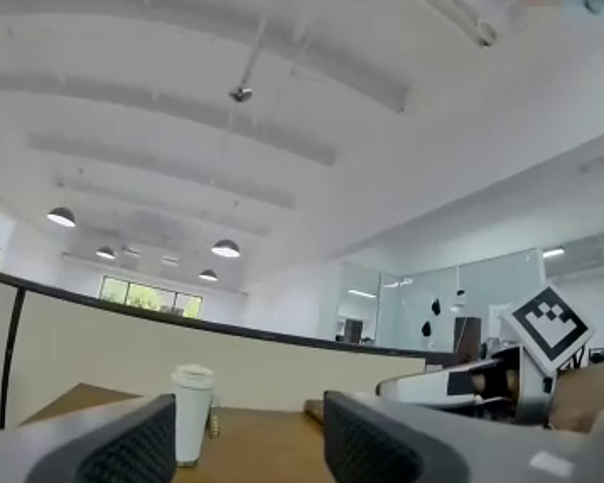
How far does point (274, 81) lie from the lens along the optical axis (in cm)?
268.5

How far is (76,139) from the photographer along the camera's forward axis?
3127mm

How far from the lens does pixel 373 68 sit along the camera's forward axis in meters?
2.491

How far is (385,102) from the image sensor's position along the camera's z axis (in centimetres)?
275.3

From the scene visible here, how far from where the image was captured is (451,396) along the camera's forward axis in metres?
0.148

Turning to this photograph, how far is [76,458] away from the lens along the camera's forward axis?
0.097 feet

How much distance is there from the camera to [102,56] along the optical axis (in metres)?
2.111

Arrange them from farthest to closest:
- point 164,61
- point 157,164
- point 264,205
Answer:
point 264,205 → point 157,164 → point 164,61

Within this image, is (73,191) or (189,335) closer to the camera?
(189,335)

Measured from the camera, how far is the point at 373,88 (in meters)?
2.696

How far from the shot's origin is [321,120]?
10.625ft

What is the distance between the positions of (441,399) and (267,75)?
10.340ft

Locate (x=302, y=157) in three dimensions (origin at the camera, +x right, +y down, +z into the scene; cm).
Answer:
(2.8, -125.9, 381.2)

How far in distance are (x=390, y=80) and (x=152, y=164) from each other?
11.919 ft

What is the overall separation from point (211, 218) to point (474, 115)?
454.7cm

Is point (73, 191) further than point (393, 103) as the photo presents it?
Yes

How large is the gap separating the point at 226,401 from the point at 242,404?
58 mm

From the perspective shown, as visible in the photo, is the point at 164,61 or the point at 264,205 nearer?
the point at 164,61

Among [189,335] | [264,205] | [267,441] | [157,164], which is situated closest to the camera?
[267,441]

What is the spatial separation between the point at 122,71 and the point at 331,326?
15.127ft

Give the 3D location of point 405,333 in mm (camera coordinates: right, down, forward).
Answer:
(1975, 1665, 4482)

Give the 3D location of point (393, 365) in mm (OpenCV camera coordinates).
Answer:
(458, 583, 1126)

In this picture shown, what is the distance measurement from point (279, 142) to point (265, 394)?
3408 mm
